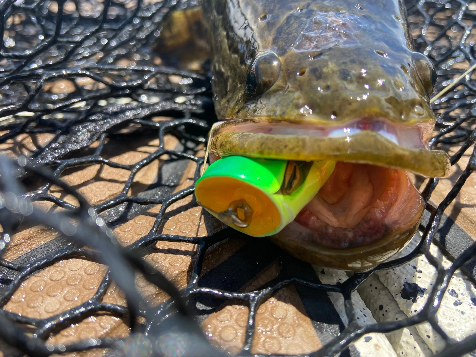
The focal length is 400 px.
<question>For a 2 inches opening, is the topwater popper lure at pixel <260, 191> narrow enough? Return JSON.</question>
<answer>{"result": true}</answer>
